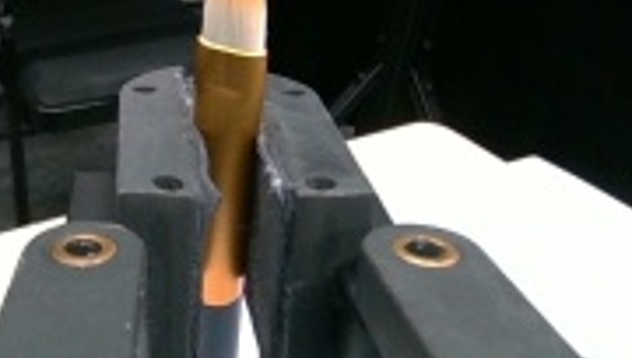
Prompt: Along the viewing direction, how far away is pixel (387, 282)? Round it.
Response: Around 3 inches.

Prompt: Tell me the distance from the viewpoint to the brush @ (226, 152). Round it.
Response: It's 4 inches away.

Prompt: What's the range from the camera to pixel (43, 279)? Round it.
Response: The camera is 3 inches from pixel (43, 279).

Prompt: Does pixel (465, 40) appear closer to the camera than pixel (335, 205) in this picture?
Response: Nope.

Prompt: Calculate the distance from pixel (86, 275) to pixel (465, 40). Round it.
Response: Approximately 56 inches.

